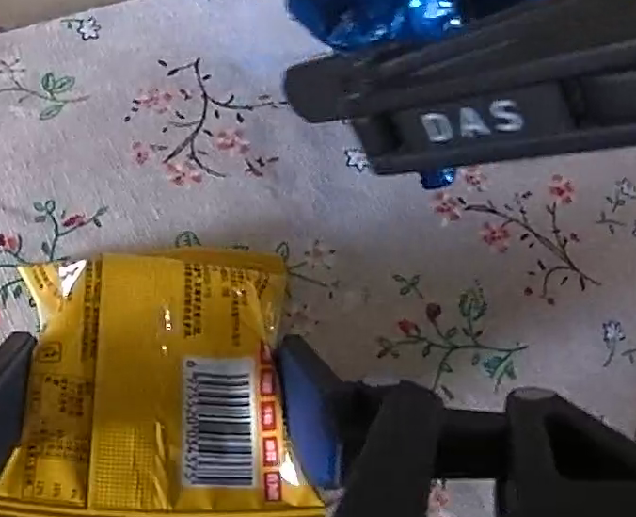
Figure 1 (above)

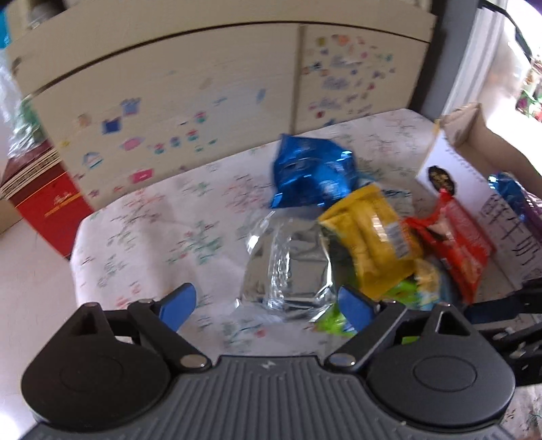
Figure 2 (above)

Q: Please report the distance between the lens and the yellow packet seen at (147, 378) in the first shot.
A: Approximately 5 in.
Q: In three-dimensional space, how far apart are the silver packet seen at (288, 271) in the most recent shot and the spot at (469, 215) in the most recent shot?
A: It comes to 9 in.
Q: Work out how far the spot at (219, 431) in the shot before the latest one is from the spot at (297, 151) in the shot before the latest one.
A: Roughly 4 in.
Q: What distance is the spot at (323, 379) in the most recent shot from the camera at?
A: Approximately 2 in.
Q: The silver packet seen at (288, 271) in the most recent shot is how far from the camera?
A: Somewhere near 6 in.
